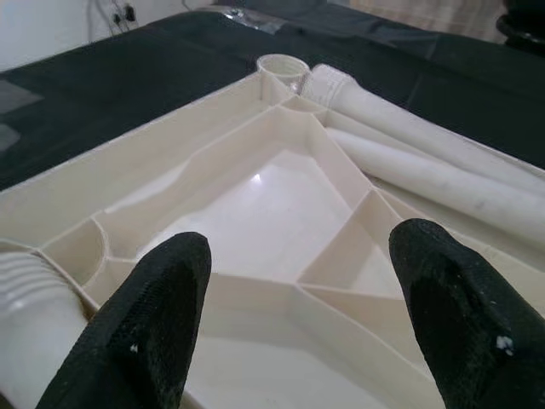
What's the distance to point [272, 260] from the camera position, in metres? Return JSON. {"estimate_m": 0.230}
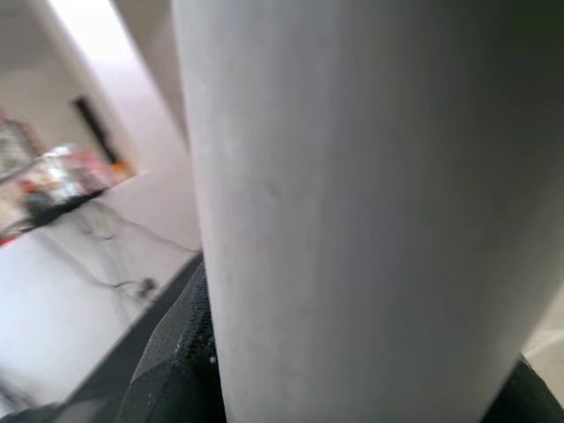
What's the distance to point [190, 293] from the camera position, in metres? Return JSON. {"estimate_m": 0.072}
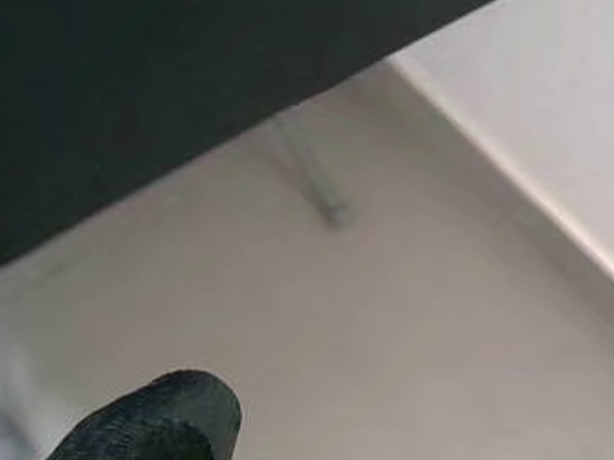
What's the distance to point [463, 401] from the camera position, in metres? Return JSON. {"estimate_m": 0.920}
